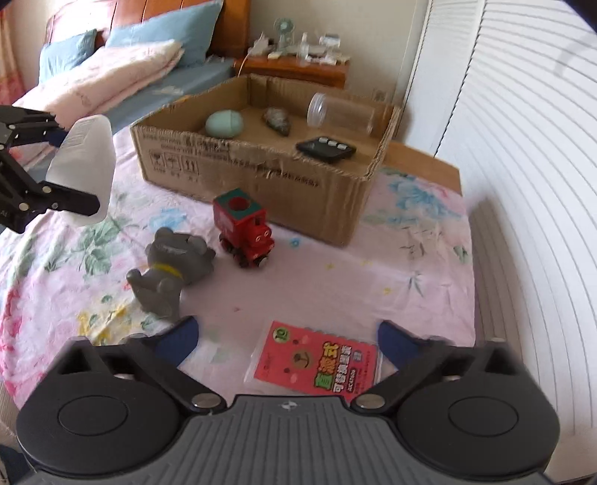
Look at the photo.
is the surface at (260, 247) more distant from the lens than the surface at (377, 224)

No

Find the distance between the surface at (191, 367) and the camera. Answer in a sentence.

The camera depth at the surface at (191, 367) is 17.5 centimetres.

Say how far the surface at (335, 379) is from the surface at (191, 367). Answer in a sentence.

The real-world distance between the surface at (335, 379) and the surface at (191, 367) is approximately 10.0 centimetres.

